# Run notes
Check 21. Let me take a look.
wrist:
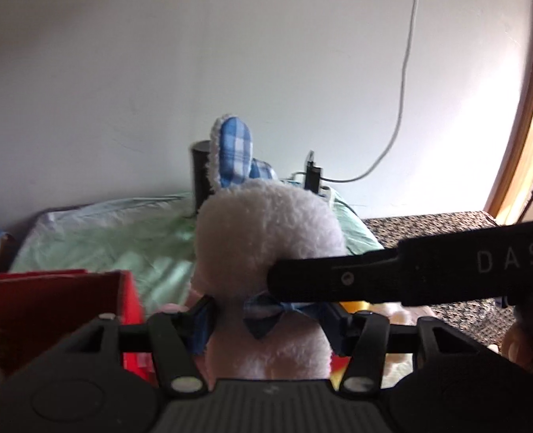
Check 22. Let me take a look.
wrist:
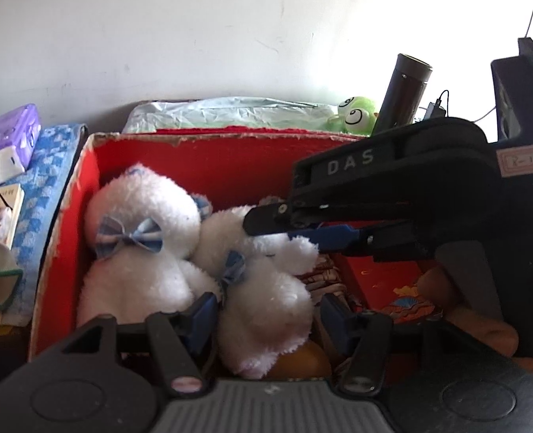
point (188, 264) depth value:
16.8 cm.
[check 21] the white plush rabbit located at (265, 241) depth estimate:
12.6 cm.
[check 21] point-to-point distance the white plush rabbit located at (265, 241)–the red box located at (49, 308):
32.3 cm.
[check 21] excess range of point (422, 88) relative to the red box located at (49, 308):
42.8 cm.
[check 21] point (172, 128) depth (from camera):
60.5 cm.
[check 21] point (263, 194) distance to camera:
13.0 cm.
